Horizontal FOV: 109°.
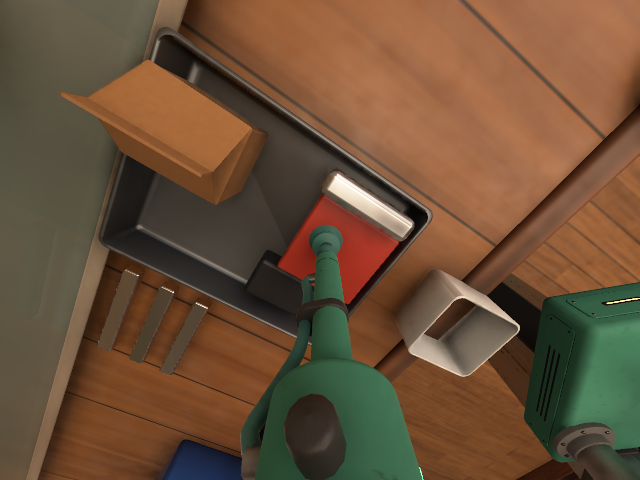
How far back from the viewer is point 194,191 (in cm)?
18.3

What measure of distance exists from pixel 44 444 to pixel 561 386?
0.84 m

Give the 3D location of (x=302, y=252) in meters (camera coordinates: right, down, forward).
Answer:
(-0.017, 0.012, 0.227)

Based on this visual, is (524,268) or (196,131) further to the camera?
(524,268)

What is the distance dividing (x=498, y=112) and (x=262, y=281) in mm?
293

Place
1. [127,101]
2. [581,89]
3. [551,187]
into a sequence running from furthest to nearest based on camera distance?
[551,187] > [581,89] > [127,101]

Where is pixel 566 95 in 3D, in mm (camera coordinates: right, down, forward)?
(233, -136, 215)

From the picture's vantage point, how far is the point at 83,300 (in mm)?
255

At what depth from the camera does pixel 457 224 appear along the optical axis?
263 mm

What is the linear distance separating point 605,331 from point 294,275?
41.8cm

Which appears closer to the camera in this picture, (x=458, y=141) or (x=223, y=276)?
(x=458, y=141)

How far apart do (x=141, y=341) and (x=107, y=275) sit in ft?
0.33

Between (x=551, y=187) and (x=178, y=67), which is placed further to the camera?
(x=551, y=187)

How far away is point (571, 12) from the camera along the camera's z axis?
0.19 m

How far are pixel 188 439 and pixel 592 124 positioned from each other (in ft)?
2.40

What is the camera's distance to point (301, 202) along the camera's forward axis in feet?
0.82

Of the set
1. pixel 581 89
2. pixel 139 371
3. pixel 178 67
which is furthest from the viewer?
pixel 139 371

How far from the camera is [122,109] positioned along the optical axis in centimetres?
13.6

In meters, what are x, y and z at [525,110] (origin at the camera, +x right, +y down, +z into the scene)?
(0.198, -0.125, 0.220)

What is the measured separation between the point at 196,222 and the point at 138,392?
1.098 feet

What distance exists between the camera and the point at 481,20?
0.20 meters

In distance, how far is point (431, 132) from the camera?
227mm

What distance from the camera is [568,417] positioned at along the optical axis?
37.0cm
